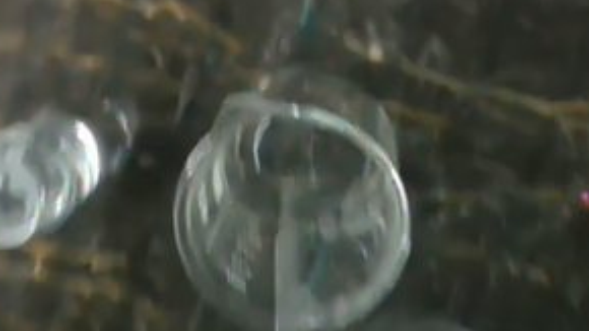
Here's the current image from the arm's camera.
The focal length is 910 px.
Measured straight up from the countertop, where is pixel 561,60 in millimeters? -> 0 mm
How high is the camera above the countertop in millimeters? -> 409 mm
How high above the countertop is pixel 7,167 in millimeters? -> 68 mm
